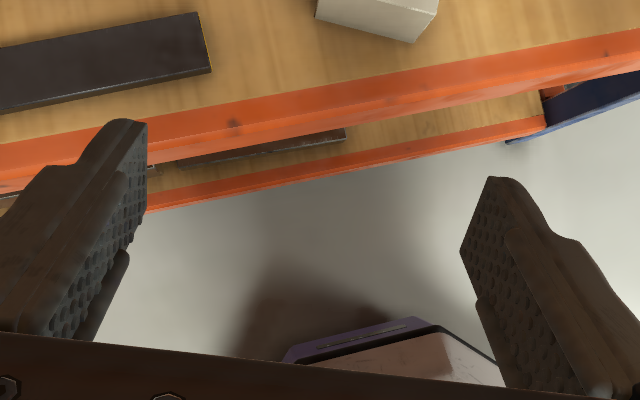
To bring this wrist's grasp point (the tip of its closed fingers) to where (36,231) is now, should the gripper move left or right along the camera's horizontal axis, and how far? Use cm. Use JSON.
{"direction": "left", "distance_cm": 4.9}

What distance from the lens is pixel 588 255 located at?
12.2 centimetres

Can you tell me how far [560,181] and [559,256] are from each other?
948 millimetres

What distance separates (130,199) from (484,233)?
0.094 metres

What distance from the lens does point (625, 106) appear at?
1007 millimetres

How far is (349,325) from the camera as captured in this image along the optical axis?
0.913 metres

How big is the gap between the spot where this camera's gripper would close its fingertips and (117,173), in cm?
5.7

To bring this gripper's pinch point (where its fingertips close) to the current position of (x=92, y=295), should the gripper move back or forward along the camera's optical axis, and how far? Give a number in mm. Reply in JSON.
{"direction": "back", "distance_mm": 42}

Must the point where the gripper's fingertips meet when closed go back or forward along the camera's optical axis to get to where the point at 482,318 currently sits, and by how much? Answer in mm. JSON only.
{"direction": "back", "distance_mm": 18}

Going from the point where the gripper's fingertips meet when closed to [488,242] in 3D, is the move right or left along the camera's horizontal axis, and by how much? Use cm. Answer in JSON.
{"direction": "right", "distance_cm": 4.7}

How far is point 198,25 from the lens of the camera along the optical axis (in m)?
0.355

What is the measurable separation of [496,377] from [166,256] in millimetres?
544

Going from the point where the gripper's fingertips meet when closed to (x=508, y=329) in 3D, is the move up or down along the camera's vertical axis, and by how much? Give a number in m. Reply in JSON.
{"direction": "down", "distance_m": 0.033}

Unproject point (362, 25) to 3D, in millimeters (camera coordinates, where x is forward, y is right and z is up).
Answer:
(372, 30, 123)

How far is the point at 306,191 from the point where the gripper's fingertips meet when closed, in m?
0.769

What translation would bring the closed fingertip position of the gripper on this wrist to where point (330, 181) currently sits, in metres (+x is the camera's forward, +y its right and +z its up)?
(0.775, 0.020, 0.030)

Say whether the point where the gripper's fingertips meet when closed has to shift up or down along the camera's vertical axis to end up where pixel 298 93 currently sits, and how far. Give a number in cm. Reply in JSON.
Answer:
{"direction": "up", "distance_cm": 7.3}

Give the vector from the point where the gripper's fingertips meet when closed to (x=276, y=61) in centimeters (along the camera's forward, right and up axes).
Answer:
(21.9, -2.9, 9.5)

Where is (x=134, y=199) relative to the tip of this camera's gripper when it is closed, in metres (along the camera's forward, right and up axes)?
(-0.017, -0.047, -0.002)

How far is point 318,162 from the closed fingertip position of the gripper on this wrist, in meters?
0.626
